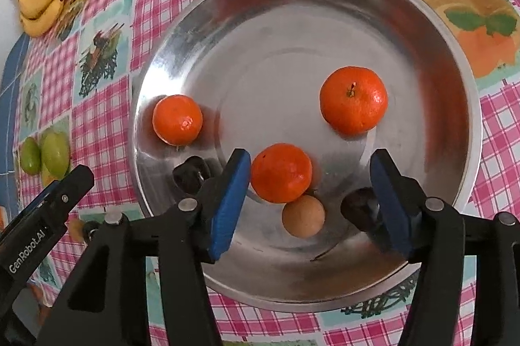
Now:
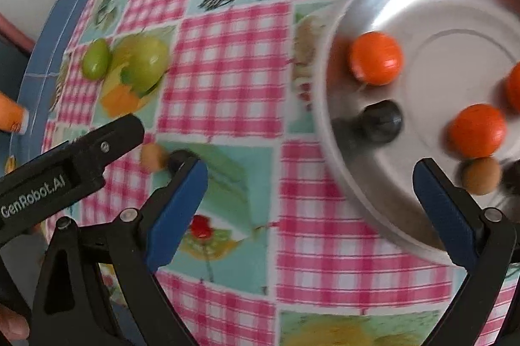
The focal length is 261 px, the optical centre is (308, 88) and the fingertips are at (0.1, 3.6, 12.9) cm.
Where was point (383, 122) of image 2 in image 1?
[184, 181]
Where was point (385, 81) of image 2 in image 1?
[190, 139]
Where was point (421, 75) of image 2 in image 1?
[232, 119]
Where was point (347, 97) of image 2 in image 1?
[164, 160]
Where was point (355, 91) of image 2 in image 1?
[172, 153]
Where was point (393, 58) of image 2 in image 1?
[186, 117]
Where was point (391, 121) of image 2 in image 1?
[192, 179]
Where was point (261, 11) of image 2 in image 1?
[113, 89]
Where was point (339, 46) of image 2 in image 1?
[146, 117]
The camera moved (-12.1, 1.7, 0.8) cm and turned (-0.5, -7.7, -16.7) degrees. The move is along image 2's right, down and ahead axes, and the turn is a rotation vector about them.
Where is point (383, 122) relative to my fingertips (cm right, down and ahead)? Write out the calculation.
In image 1: (184, 181)
Lens distortion: too large to triangulate
Depth ≈ 15.7 cm
Right of the camera ≈ 4.7 cm
Down from the camera ≈ 2.1 cm
Offset = (right, down, depth) - fingertips = (4.7, 2.1, 15.7) - (0.1, 3.6, 12.9) = (4.6, -1.5, 2.8) cm
Between the fingers? no
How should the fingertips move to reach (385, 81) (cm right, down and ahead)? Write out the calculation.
In image 1: (190, 139)
Lens distortion: too large to triangulate
Depth ≈ 16.7 cm
Right of the camera ≈ 5.1 cm
Down from the camera ≈ -0.5 cm
Offset = (right, down, depth) - fingertips = (5.1, -0.5, 16.7) - (0.1, 3.6, 12.9) = (5.0, -4.1, 3.8) cm
Between the fingers? no
